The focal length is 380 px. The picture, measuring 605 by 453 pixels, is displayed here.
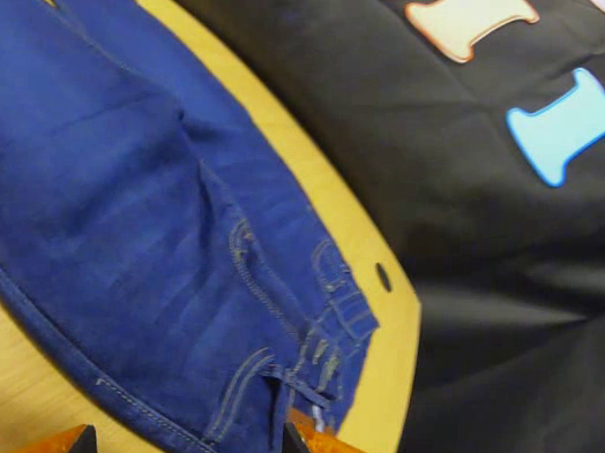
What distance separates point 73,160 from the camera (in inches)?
7.31

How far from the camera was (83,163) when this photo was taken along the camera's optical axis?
0.626 feet

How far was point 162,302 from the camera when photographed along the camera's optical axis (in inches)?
7.59

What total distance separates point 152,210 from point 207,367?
118mm

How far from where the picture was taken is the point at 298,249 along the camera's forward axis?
365mm

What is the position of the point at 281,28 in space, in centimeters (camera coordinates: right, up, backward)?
(-0.8, 44.1, -62.8)

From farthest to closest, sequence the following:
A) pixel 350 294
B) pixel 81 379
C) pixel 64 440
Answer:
1. pixel 350 294
2. pixel 81 379
3. pixel 64 440

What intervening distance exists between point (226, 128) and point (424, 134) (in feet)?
1.367

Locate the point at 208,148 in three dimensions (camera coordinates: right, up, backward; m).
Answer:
(-0.082, 0.083, -0.322)

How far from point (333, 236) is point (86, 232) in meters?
0.349

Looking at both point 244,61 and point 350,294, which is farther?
point 244,61

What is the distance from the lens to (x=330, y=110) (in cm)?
67.1

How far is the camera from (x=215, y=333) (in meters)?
0.212

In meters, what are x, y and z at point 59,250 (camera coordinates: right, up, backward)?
(-0.120, -0.011, -0.154)

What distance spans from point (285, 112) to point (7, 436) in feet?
2.206

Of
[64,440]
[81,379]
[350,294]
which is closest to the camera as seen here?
[64,440]

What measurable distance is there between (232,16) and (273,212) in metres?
0.551

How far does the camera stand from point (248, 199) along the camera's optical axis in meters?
0.334

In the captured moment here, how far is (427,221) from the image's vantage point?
2.340ft

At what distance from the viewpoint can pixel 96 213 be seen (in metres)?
0.185

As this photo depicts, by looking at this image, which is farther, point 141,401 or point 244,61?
point 244,61

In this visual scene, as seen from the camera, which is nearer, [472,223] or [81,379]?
[81,379]

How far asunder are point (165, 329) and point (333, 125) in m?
0.589
